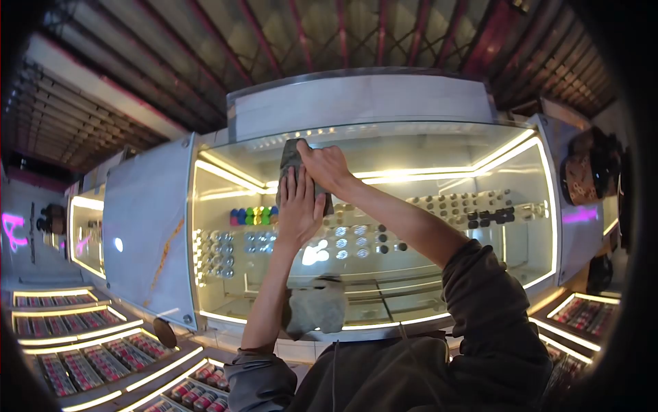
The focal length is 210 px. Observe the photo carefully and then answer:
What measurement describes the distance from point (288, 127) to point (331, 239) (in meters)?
0.430

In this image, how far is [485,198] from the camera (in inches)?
23.39

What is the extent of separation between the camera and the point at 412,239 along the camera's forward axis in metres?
0.328

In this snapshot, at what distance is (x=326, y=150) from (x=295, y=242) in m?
0.185

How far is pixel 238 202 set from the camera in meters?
0.826

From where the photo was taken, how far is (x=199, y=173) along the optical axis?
2.456ft

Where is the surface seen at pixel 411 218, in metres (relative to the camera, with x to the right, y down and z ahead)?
(0.169, 0.030, 0.327)

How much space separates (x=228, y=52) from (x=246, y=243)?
2.773 feet

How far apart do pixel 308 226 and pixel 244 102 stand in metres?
0.622

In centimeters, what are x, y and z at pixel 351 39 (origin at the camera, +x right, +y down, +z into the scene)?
(17.1, -68.5, 69.3)

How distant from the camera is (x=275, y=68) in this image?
0.875m

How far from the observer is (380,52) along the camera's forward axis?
29.07 inches

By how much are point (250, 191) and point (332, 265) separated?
0.505 m

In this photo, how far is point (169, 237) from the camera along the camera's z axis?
0.467 metres

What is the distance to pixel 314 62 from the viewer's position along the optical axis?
2.807 feet

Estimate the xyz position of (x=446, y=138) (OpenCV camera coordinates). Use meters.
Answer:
(0.666, -0.306, 0.846)

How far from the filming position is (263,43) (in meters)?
0.728
